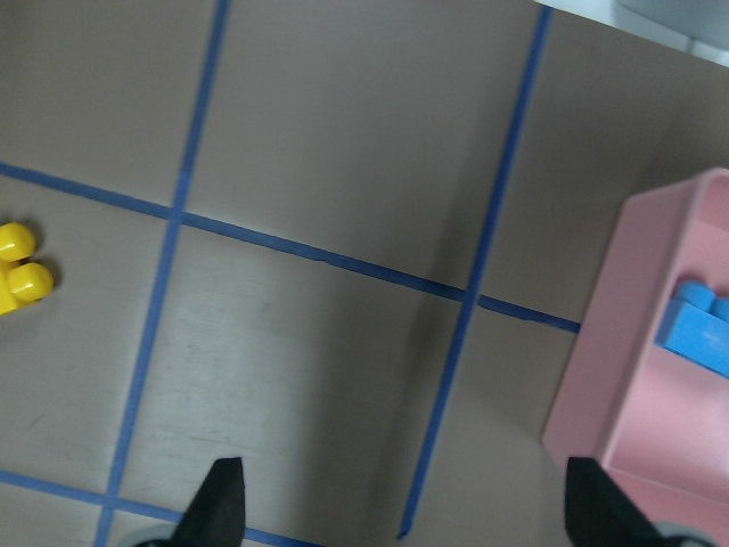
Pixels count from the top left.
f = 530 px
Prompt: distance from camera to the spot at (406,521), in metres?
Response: Roughly 0.445 metres.

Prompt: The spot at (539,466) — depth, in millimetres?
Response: Looks like 449 millimetres.

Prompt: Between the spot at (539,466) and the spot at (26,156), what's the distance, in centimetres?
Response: Estimated: 47.8 centimetres.

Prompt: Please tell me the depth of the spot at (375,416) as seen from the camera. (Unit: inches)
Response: 17.1 inches or so.

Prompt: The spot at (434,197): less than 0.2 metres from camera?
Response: No

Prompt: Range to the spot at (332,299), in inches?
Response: Roughly 16.7 inches from the viewpoint.

